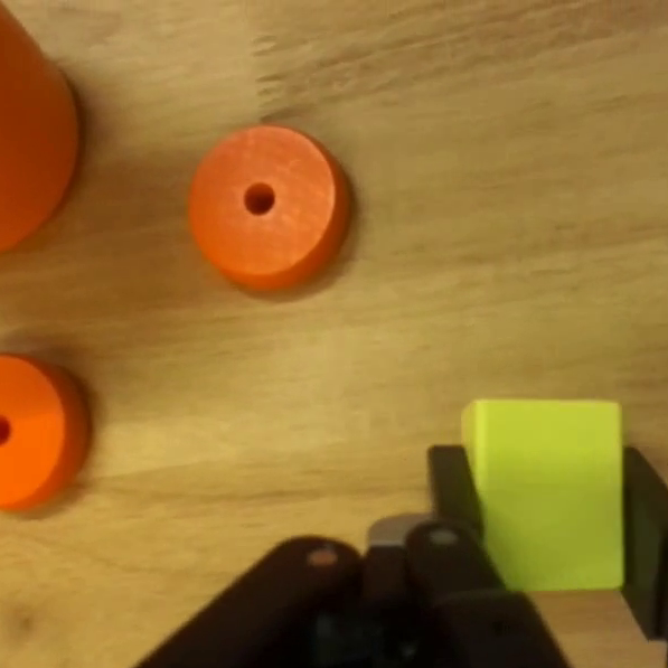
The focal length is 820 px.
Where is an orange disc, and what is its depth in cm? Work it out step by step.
Position in the image: (269, 208)
Opposite edges: (214, 147), (322, 267)
Span in the image = sqrt((322 - 214)**2 + (267 - 147)**2) = 161 px
True span ~ 3.7 cm
Distance = focal length * true span / span in the image = 820 * 3.7 / 161 = 18.8 cm
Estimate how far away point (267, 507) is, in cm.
19.0
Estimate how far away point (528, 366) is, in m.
0.182
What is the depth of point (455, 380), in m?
0.185
